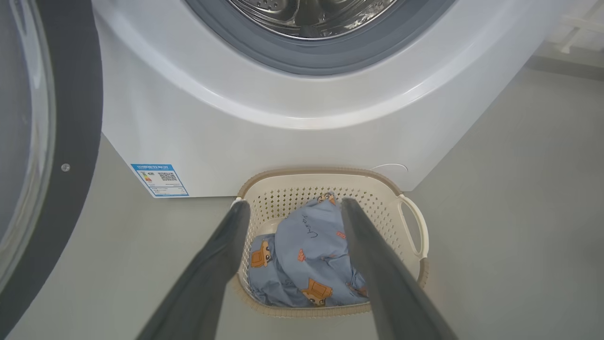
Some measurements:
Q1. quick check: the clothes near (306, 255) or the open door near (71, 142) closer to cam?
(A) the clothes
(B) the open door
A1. (B) the open door

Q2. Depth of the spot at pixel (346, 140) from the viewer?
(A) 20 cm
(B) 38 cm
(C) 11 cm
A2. (B) 38 cm

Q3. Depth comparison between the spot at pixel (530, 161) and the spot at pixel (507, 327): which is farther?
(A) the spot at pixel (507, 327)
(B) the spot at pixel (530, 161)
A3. (B) the spot at pixel (530, 161)

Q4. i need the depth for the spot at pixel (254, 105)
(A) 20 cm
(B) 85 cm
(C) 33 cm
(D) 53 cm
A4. (C) 33 cm

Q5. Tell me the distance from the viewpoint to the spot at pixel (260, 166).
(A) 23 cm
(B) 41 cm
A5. (B) 41 cm

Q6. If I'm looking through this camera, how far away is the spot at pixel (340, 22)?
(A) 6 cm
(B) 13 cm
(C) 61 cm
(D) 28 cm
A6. (D) 28 cm

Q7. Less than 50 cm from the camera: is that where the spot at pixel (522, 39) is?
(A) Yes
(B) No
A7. (A) Yes

